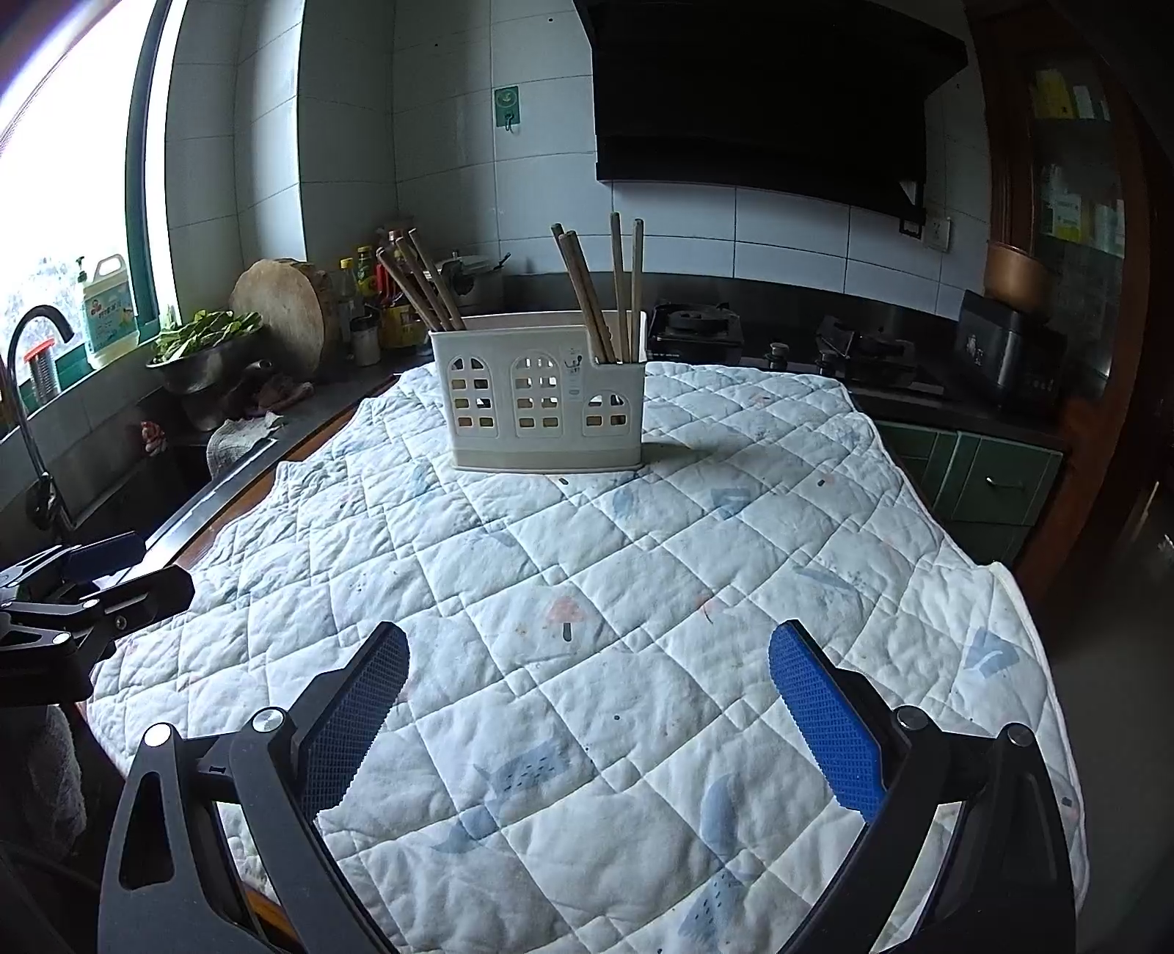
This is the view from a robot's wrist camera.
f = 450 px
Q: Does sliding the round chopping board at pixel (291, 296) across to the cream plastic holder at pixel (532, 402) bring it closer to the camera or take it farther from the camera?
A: closer
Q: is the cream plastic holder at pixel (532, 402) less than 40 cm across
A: yes
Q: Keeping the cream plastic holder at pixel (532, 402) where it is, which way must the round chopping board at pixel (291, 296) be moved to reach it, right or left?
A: right
